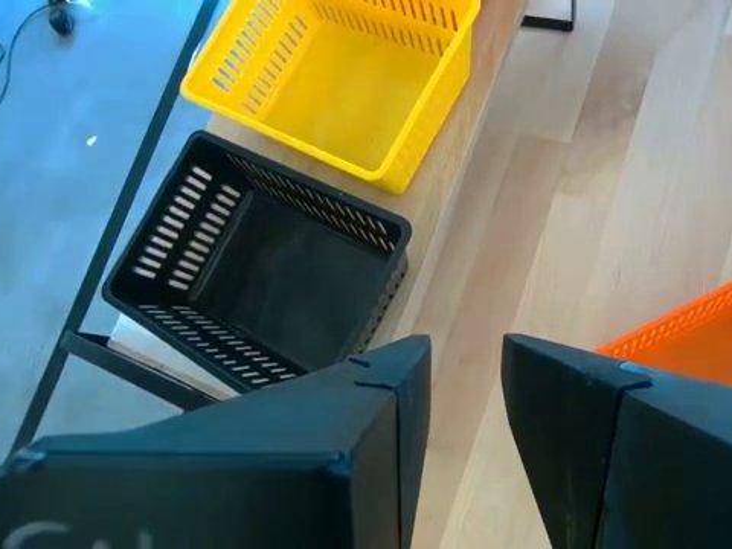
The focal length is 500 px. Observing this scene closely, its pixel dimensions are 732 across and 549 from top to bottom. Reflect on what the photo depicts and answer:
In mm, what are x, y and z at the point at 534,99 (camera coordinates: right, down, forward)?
(156, -162, 444)

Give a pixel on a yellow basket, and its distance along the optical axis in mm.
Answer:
(334, 77), 345 mm

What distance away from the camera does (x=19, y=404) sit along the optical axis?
5.338ft

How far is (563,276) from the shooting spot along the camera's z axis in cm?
39.5

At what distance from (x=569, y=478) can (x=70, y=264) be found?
6.309 ft

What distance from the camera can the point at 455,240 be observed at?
1.437 ft

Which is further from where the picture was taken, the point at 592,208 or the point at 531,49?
the point at 531,49

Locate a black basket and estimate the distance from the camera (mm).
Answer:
[256, 263], 337 mm

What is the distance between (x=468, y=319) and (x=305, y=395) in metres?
0.366

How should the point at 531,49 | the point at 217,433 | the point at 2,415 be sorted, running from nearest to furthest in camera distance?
the point at 217,433
the point at 531,49
the point at 2,415

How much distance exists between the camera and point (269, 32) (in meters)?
0.337

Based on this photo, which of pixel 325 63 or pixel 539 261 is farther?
pixel 539 261

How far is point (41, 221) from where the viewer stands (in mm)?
1834

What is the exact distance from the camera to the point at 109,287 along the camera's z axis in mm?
313

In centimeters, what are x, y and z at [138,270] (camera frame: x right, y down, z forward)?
(-13.9, -0.2, 31.8)

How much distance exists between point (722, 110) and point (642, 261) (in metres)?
0.146

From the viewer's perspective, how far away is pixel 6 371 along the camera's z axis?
168.9 cm

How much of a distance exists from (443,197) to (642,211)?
20.2 cm

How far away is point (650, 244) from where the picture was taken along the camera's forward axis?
376mm

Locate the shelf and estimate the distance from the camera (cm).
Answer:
(494, 69), 30.6 cm
